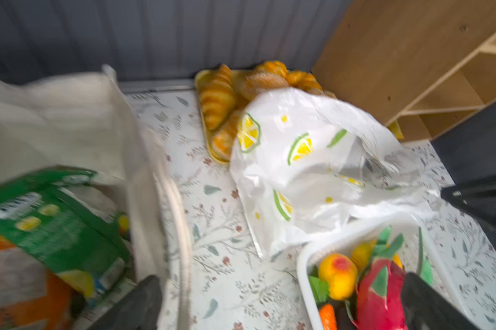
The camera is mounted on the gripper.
If a printed copy of the photo were rotated by 180 degrees once, where would the green candy packet @ [31, 209] be, left or right? right
If I push the green candy packet @ [31, 209] from its right side, will it move away from the centre or toward the centre of the photo? away from the centre
